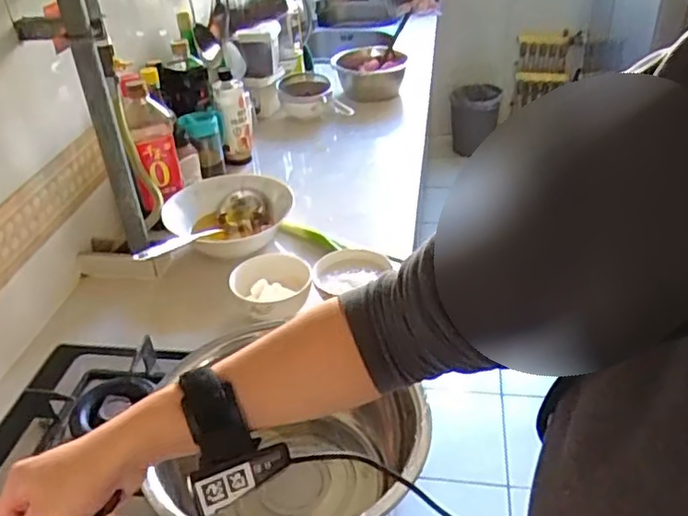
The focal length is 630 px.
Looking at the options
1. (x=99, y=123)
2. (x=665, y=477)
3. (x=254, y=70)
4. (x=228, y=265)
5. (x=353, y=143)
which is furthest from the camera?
(x=353, y=143)

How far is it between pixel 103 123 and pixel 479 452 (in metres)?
1.183

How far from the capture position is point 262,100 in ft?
5.351

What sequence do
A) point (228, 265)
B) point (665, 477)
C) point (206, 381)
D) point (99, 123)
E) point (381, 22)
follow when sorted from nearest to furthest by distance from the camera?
point (665, 477) < point (206, 381) < point (99, 123) < point (228, 265) < point (381, 22)

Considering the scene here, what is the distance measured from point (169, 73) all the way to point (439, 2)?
1426 millimetres

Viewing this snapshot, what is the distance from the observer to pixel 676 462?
0.227 metres

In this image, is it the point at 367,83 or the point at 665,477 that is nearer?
the point at 665,477

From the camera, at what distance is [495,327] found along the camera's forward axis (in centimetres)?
38.8

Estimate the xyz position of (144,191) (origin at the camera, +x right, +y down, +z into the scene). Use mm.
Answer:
(-352, -117, 1113)

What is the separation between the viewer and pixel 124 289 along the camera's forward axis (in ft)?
3.547

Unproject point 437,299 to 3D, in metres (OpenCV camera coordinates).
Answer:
(0.057, 0.026, 0.388)

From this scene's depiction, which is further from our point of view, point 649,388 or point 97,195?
point 97,195

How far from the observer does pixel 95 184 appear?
1.154 m

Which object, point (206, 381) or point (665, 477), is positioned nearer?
point (665, 477)

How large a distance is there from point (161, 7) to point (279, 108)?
0.372 metres

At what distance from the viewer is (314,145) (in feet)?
5.461

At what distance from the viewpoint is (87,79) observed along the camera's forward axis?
955 millimetres

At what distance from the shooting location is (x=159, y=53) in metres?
1.688

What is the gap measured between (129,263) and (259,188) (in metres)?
0.278

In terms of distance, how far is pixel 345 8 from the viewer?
231.3cm

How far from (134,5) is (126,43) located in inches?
5.28

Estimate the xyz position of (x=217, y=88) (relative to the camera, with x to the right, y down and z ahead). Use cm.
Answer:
(-27.1, -36.3, 136.0)

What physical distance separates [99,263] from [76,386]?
29.0 centimetres
